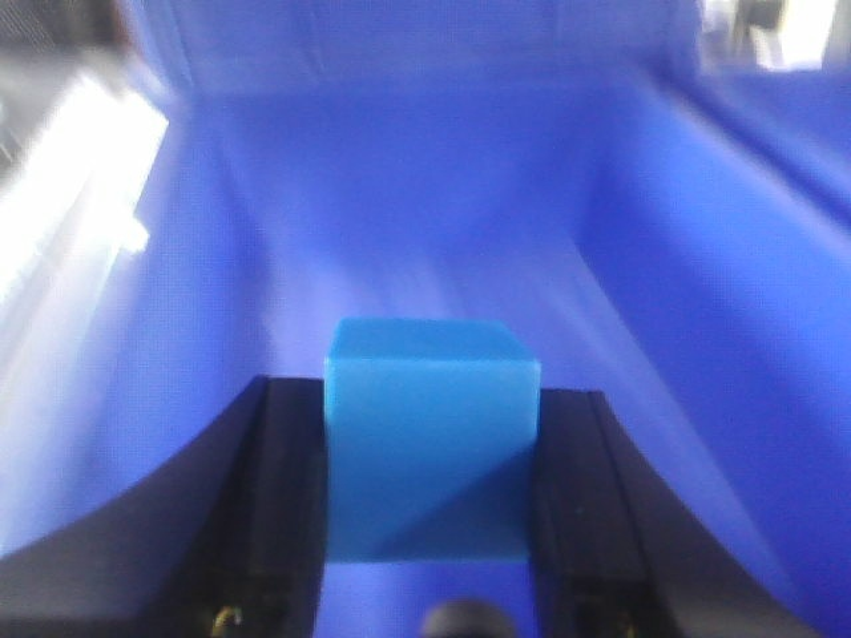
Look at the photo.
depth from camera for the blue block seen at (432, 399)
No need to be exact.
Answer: 10 centimetres
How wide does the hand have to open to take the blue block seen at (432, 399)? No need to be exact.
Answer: 3 centimetres
